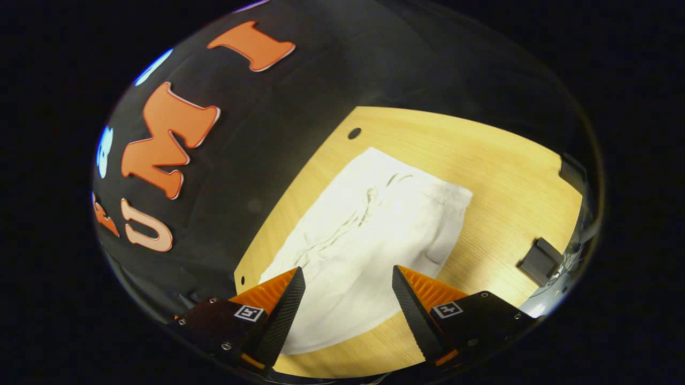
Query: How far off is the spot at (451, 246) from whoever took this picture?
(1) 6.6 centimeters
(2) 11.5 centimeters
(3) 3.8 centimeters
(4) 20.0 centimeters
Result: (4) 20.0 centimeters
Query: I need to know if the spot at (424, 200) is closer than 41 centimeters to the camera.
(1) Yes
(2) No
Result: (1) Yes
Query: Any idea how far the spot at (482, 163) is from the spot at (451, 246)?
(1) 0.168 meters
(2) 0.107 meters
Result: (1) 0.168 meters
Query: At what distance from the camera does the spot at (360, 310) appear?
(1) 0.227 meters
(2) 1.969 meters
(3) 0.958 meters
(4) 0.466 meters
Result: (1) 0.227 meters
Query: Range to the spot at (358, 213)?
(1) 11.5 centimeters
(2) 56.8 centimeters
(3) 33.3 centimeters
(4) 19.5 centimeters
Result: (3) 33.3 centimeters
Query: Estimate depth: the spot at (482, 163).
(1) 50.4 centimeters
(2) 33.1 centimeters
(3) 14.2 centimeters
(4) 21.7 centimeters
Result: (4) 21.7 centimeters
